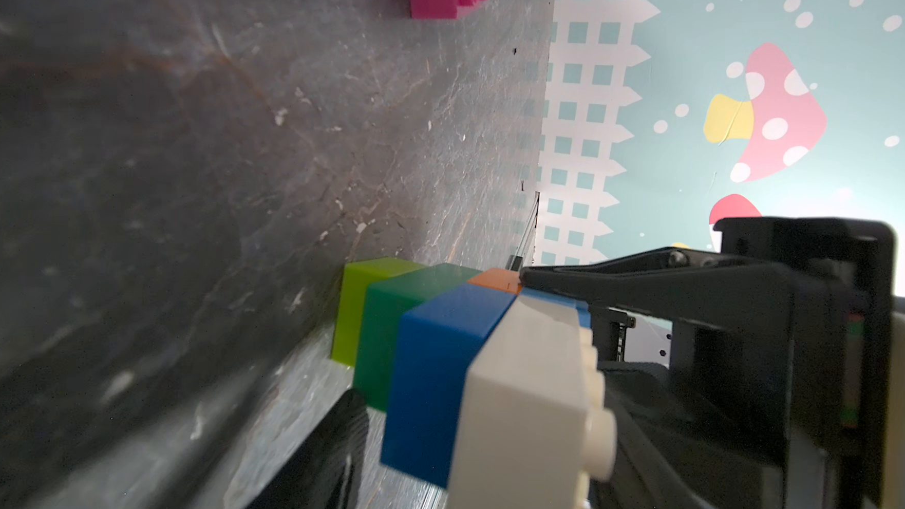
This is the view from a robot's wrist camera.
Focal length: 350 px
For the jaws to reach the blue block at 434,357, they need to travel 0.3 in left, 0.7 in up and 0.0 in forward.
